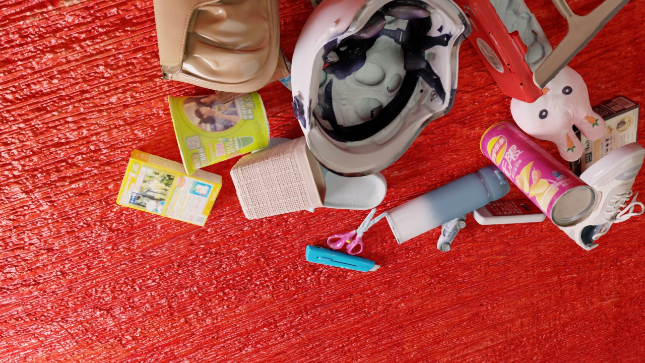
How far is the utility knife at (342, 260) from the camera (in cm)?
87.6
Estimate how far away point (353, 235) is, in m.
0.825
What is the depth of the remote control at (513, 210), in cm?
85.9
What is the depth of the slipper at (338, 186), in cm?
74.4
